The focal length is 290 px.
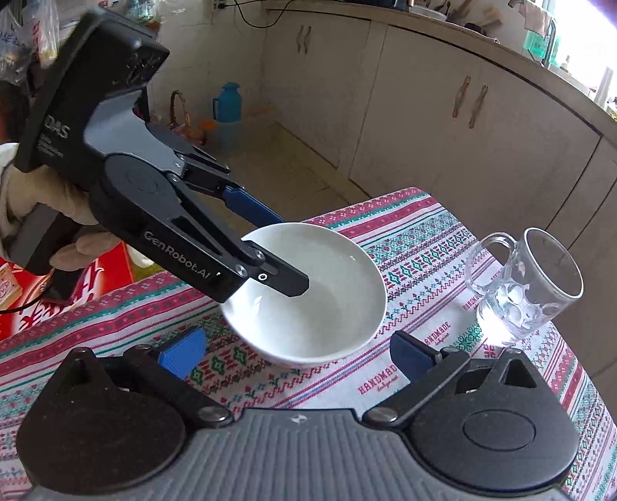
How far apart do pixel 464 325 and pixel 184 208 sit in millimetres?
254

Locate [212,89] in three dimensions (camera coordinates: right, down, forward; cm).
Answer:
(-47.7, -95.7, 129.5)

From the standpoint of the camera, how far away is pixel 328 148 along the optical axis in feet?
3.99

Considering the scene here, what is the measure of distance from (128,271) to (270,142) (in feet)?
4.34

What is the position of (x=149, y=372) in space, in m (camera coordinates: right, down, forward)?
(-0.046, 0.032, 0.074)

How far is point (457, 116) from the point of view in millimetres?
662

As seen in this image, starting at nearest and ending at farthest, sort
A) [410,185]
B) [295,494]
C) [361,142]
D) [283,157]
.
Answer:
[295,494] → [410,185] → [361,142] → [283,157]

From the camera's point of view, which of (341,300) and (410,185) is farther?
(410,185)

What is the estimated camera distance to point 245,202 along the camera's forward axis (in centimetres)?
20.8

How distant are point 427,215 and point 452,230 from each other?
38 mm

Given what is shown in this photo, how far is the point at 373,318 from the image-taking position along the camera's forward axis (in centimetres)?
17.9

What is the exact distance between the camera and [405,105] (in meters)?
0.80

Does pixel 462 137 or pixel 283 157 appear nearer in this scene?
pixel 462 137

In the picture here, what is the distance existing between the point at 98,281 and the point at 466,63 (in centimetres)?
98.7

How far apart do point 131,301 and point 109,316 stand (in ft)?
0.08

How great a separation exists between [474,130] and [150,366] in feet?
2.89

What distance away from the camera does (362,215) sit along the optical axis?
32.3cm

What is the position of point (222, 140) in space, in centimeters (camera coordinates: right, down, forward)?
(-39.0, -62.6, 130.8)

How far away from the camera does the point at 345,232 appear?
0.30 m

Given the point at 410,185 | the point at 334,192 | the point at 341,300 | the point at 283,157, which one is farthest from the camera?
the point at 283,157

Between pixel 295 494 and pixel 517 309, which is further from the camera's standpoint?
pixel 517 309

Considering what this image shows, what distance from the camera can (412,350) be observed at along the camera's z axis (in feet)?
0.34

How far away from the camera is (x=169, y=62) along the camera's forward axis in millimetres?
1057
